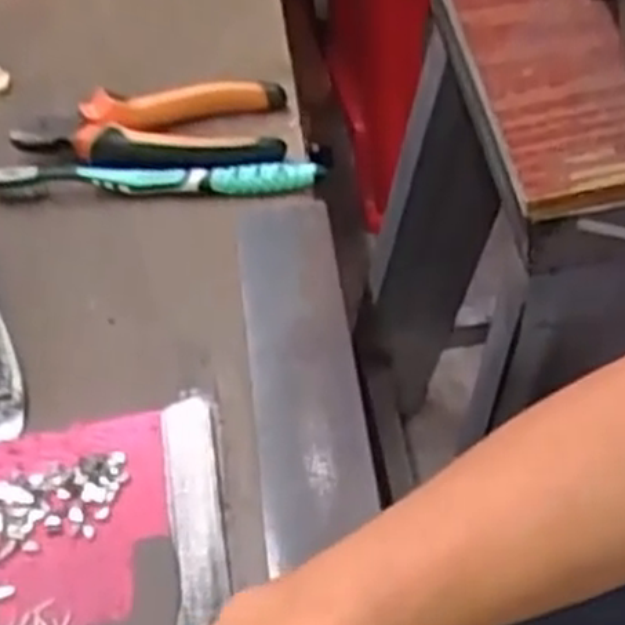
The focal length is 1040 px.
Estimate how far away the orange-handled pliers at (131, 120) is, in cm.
58.8
